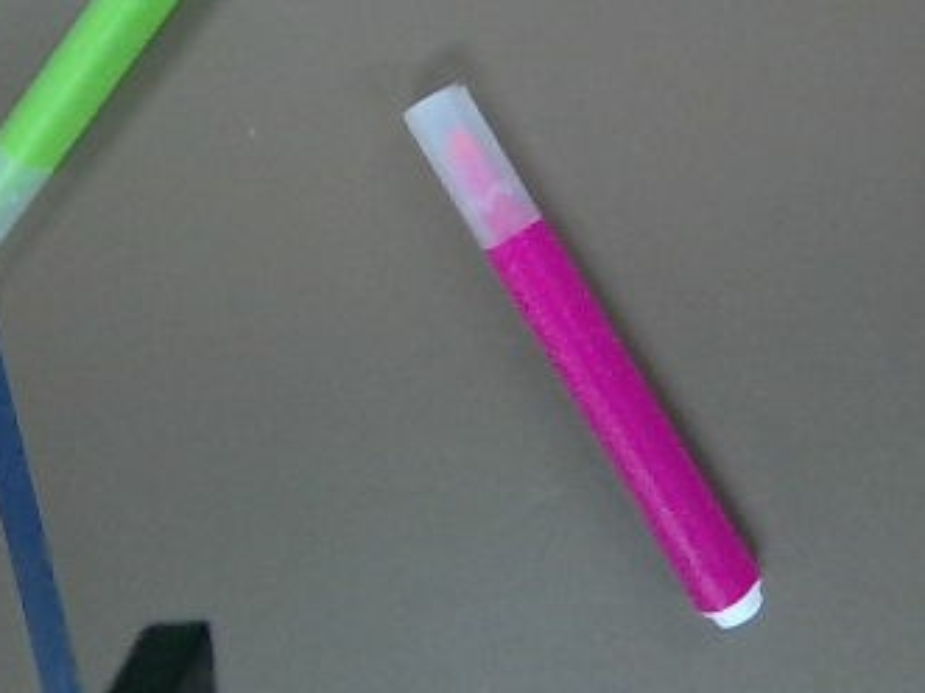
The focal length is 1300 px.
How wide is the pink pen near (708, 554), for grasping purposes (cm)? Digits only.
1.5
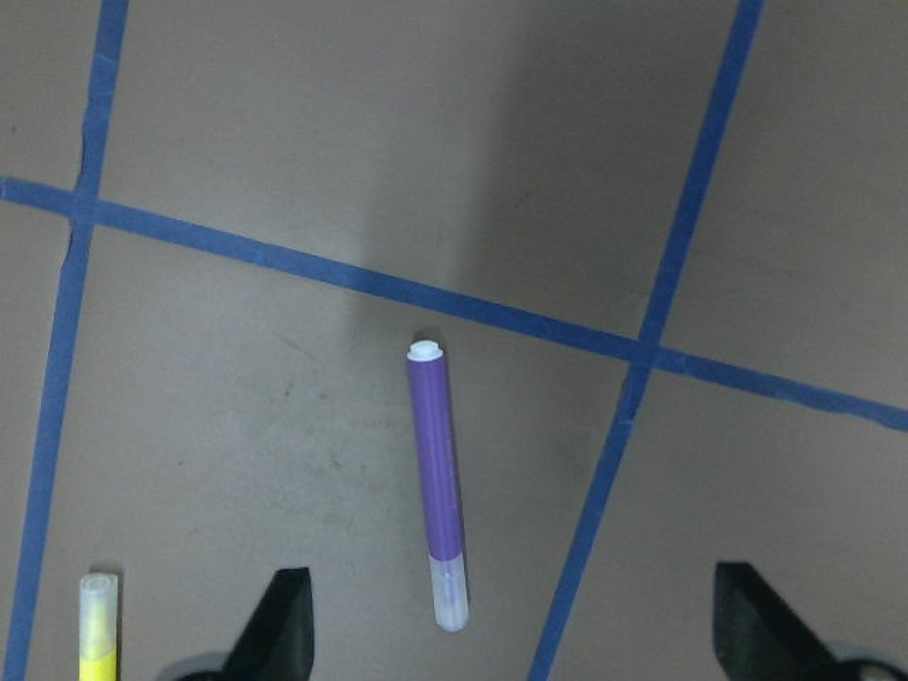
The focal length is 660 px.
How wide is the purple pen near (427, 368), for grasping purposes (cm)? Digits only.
1.6
